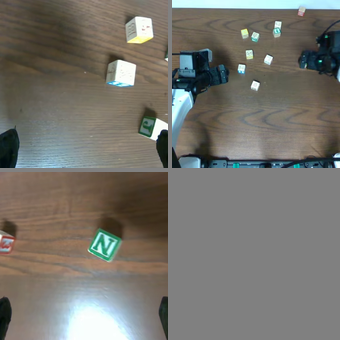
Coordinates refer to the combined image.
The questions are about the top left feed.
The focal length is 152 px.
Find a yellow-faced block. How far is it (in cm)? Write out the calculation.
Location: (139, 29)
Edges: (125, 31), (152, 28)
Size in the image = sqrt((152 - 125)^2 + (31 - 28)^2) = 27 px
Physical size: about 4.0 cm
Distance = focal length * physical size / size in the image = 152 * 4.0 / 27 = 22.5 cm
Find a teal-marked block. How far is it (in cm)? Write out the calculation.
Location: (121, 73)
Edges: (106, 71), (135, 75)
Size in the image = sqrt((135 - 106)^2 + (75 - 71)^2) = 29 px
Physical size: about 4.1 cm
Distance = focal length * physical size / size in the image = 152 * 4.1 / 29 = 21.5 cm
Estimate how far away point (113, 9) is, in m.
0.245
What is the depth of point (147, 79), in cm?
25.7
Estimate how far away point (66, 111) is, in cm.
20.3
